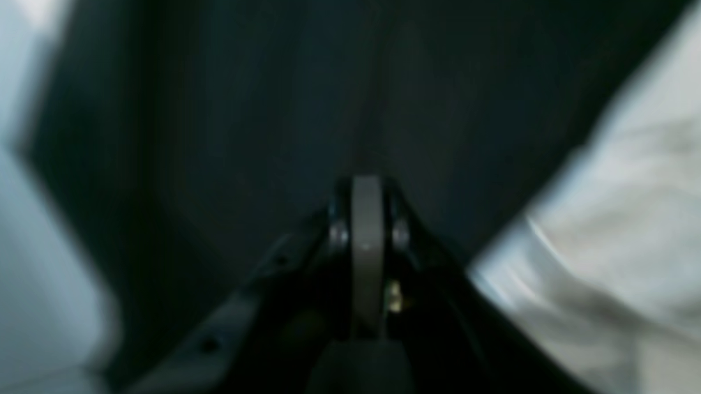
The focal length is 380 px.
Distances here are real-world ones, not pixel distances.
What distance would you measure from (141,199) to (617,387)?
13.53 inches

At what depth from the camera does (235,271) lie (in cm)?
26.5

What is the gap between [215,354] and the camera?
0.195ft

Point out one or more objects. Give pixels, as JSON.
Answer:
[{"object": "T-shirt", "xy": [677, 210]}]

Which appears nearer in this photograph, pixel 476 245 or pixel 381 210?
pixel 381 210

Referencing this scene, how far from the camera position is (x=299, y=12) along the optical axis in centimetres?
23.1

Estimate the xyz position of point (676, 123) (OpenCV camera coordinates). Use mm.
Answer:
(133, -30, 150)

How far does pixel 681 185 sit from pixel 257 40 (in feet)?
0.775

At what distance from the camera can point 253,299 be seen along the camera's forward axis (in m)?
0.072

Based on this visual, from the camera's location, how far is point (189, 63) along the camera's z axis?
283mm

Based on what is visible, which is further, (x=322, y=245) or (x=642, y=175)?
(x=642, y=175)

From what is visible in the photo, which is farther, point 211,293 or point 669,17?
point 211,293

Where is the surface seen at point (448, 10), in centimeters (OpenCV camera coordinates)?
(4.9, -9.3, 19.3)

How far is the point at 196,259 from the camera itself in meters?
0.287

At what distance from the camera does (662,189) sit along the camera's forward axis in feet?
0.497

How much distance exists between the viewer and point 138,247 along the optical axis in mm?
327

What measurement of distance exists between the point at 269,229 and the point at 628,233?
0.192 m

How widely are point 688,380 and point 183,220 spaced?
0.308m
